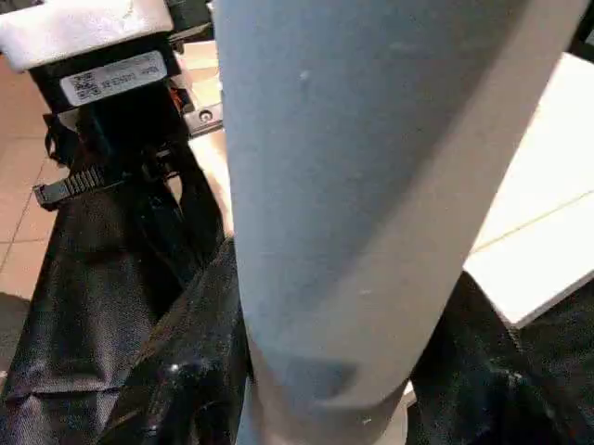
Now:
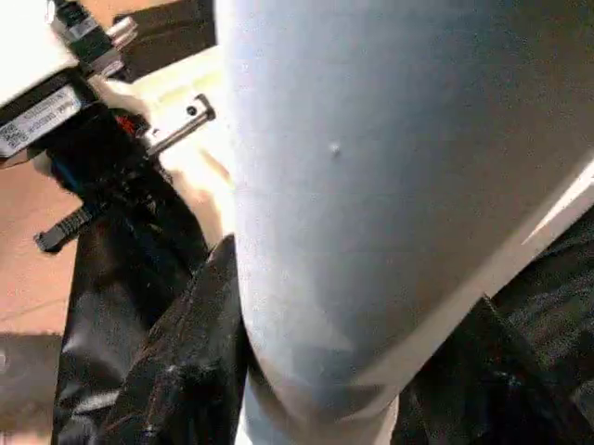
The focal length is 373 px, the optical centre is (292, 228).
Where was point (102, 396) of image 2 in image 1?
[69, 378]
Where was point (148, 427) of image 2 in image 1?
on the gripper
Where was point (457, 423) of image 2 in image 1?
on the gripper
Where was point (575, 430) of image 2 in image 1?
on the gripper
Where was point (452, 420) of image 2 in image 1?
on the gripper
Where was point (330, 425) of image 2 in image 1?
out of view
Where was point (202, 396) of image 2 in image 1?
on the gripper
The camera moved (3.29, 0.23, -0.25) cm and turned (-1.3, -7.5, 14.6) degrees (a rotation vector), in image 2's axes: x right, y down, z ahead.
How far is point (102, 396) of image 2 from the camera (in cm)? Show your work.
Match in image 1: (69, 378)
Lens distortion: small
Without the rotation = (69, 378) rotated by (1.3, 7.5, -14.6) degrees = (172, 402)
Disparity in x = 172 − 102 = 70 px
Pixels from centre = 172 − 292 = -120 px
Depth = (focal length × move right − pixels from centre × move ahead) / disparity = (373 × 3.29 − (-120) × (-0.25)) / 70 = (1227.17 − 30) / 70 = 1197.17 / 70 = 17.1 cm
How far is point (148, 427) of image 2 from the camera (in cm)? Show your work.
Match in image 1: it moves with the camera, so can't triangulate
Depth by eye ≈ 5.4 cm
